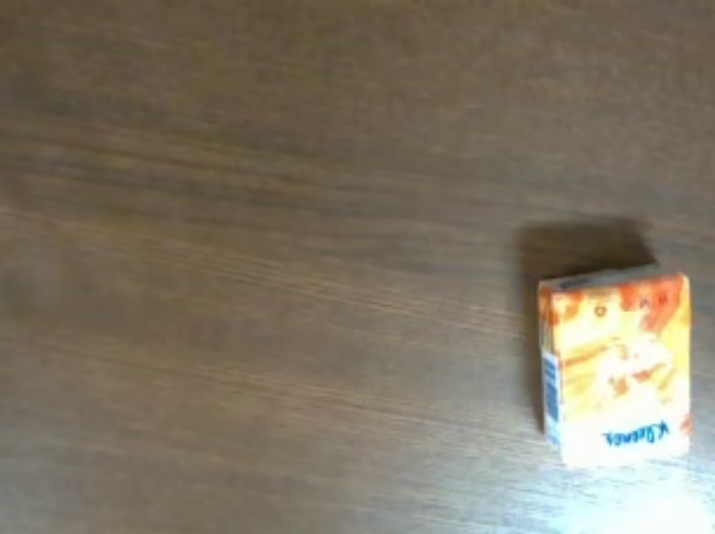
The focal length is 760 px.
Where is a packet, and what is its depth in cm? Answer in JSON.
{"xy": [617, 312], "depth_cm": 29.5}
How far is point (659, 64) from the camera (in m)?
0.294
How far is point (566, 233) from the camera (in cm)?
30.8
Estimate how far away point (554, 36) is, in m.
0.288
